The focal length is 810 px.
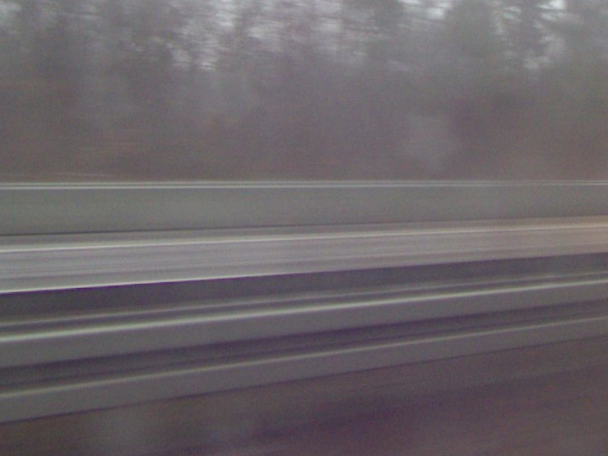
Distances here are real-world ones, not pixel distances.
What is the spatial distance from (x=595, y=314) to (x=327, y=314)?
5.52 ft

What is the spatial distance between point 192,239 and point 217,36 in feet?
97.4

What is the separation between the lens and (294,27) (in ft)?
114

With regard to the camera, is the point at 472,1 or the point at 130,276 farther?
the point at 472,1

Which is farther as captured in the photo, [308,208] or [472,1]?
[472,1]

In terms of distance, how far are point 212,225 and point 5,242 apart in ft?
2.76

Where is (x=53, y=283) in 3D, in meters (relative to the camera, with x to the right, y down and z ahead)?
(-1.14, 0.24, 3.82)

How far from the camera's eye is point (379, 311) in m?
3.79

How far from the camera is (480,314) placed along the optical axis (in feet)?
13.6

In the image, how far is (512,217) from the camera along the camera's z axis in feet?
14.5

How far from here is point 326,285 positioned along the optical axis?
441cm

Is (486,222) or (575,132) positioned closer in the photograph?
(486,222)

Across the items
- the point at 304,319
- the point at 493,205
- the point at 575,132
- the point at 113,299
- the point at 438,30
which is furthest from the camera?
the point at 575,132

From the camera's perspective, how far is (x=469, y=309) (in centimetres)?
407

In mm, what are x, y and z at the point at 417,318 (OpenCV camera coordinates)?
(554, 416, 3946)

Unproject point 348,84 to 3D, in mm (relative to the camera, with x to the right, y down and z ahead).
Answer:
(1877, -5723, 33248)

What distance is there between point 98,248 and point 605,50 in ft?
155

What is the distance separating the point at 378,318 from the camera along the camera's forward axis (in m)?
3.78

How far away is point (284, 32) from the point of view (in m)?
34.8

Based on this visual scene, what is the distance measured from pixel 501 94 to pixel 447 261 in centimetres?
3002

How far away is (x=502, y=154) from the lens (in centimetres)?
3607

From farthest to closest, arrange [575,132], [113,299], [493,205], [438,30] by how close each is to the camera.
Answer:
[575,132] → [438,30] → [493,205] → [113,299]

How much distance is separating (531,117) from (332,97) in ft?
33.9
